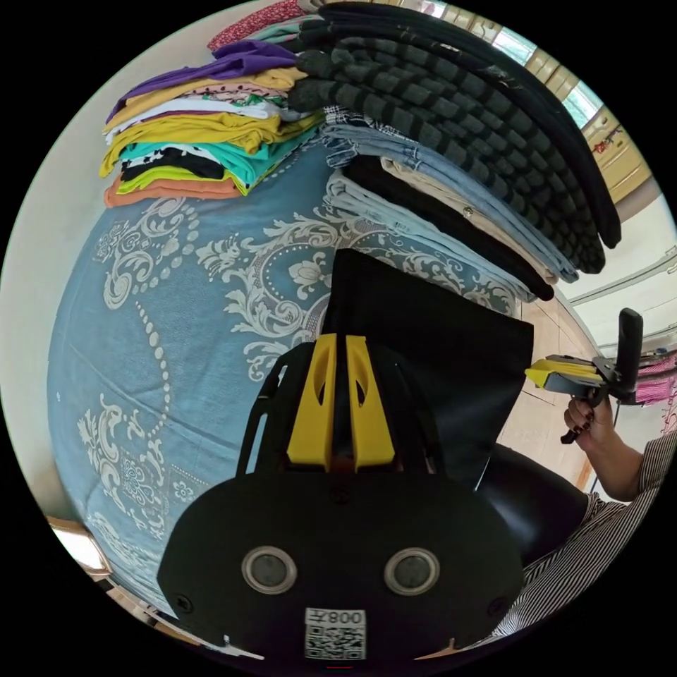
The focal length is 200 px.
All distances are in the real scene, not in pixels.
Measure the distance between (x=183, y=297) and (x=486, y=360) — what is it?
0.50 meters

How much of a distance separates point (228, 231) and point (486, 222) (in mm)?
419

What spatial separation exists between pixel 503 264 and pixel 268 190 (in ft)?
1.48

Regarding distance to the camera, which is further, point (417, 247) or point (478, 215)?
point (417, 247)

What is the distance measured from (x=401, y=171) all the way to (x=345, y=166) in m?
0.10

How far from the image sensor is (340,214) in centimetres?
29.8

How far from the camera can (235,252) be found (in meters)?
0.27

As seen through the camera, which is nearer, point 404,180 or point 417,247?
point 404,180

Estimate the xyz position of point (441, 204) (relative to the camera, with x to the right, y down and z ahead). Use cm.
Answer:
(14.6, -20.9, 22.9)

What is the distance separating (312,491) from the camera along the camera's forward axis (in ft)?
0.16

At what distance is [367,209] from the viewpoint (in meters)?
0.27

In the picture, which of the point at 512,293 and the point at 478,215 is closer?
the point at 478,215

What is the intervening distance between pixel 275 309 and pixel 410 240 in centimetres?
25.4

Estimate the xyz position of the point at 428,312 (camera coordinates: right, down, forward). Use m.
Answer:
(0.127, -0.048, 0.276)

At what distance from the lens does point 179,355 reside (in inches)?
9.49

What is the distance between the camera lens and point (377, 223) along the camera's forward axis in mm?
302

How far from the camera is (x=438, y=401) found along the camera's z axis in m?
0.26

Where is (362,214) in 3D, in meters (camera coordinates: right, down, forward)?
(0.033, -0.222, 0.296)

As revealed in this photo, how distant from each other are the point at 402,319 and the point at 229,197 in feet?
1.22

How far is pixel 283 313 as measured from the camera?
0.872ft

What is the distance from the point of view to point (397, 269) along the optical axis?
281 mm
